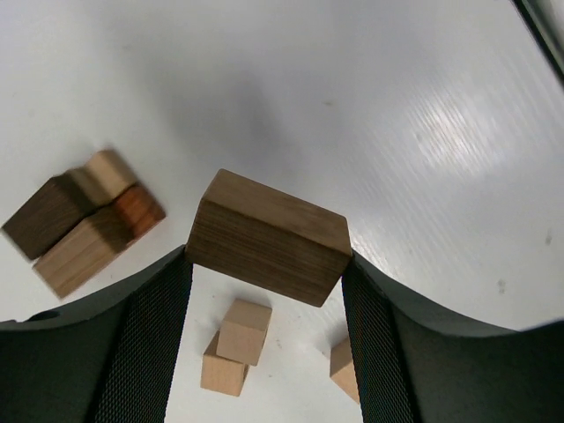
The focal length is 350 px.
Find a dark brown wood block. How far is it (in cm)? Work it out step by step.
Position in the image: (256, 233)
Edges: (197, 211), (343, 268)
Size in pixels = √((343 - 197)² + (268 - 211)²) = 157 px
Real size ≈ 5.9 cm
Depth = focal length × real size / size in pixels = 350 × 5.9 / 157 = 13.2 cm
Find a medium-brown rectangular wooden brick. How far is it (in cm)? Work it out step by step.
Position in the image: (100, 237)
Edges: (47, 284), (121, 219)
Size in pixels = √((121 - 47)² + (284 - 219)²) = 98 px
Real size ≈ 6.4 cm
Depth = focal length × real size / size in pixels = 350 × 6.4 / 98 = 22.9 cm
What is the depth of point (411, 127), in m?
0.21
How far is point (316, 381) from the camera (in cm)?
26.6
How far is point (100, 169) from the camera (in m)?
0.23
